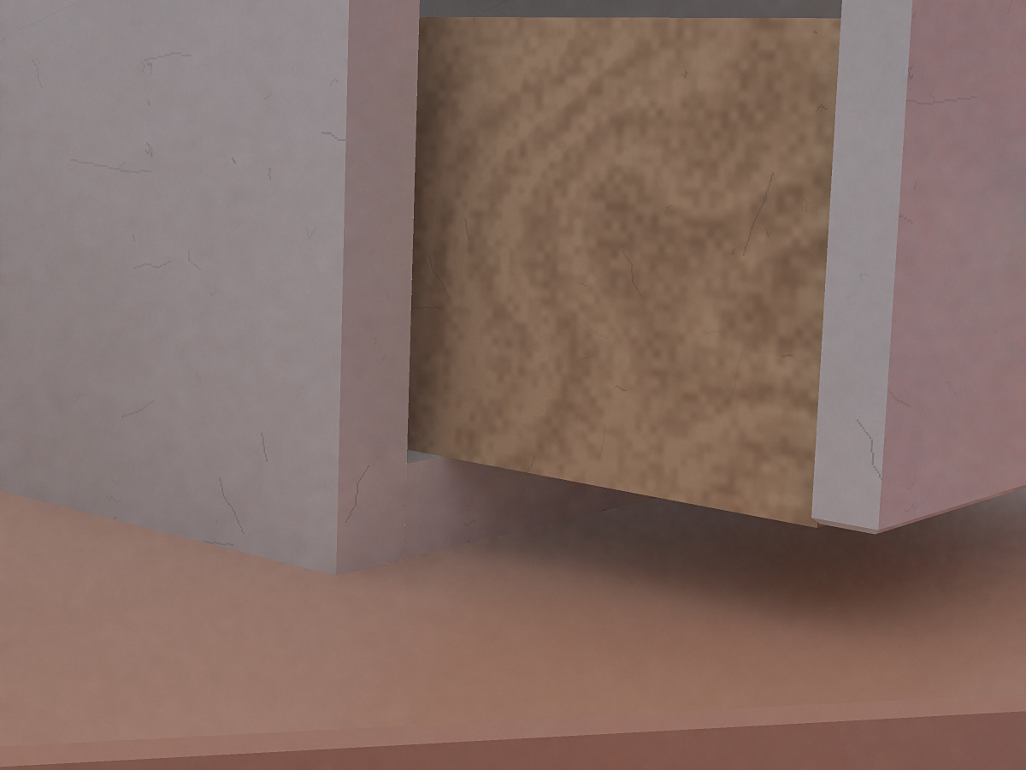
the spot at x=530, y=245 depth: 13.5 inches
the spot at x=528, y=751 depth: 10.4 inches
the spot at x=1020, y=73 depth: 12.7 inches
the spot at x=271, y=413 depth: 13.7 inches
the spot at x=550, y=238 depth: 13.4 inches
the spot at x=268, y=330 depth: 13.6 inches
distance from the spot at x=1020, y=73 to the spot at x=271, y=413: 5.6 inches
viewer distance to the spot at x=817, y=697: 11.0 inches
